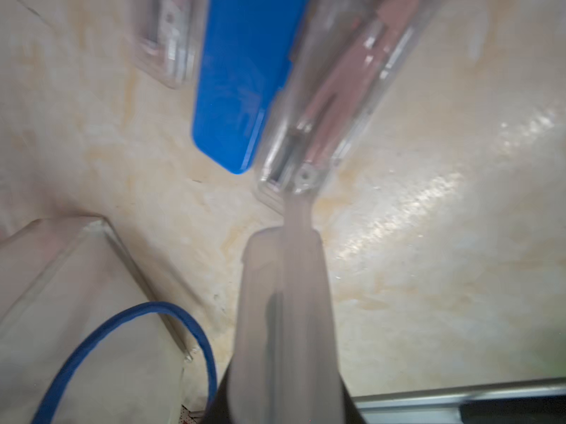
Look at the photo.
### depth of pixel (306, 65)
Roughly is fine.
Looks like 0.13m.

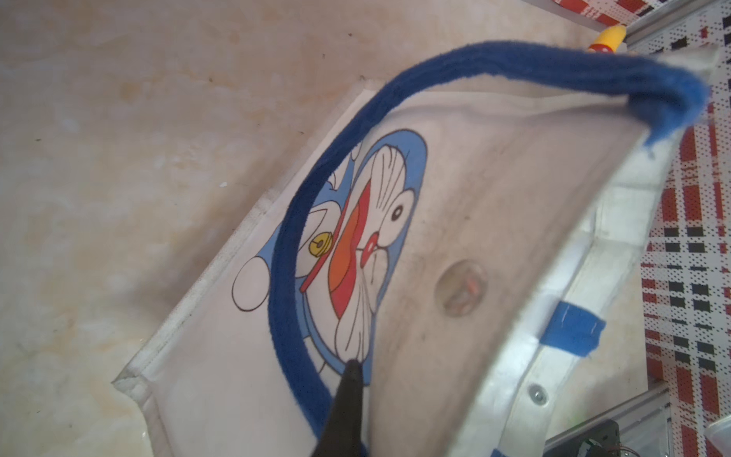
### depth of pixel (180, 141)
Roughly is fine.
Looks like 0.26m.

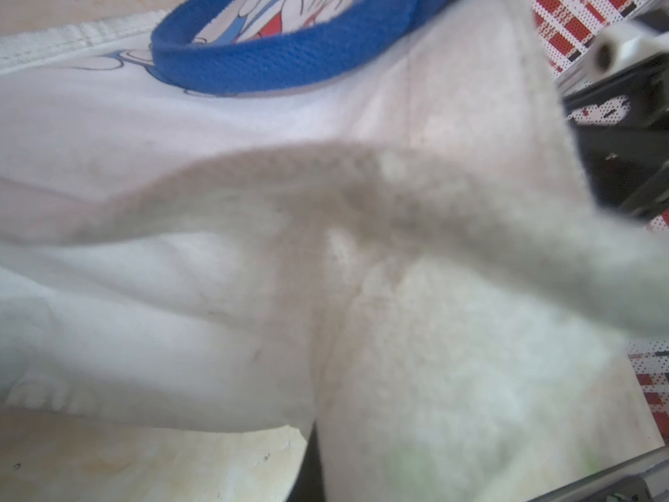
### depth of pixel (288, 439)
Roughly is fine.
Looks like 0.23m.

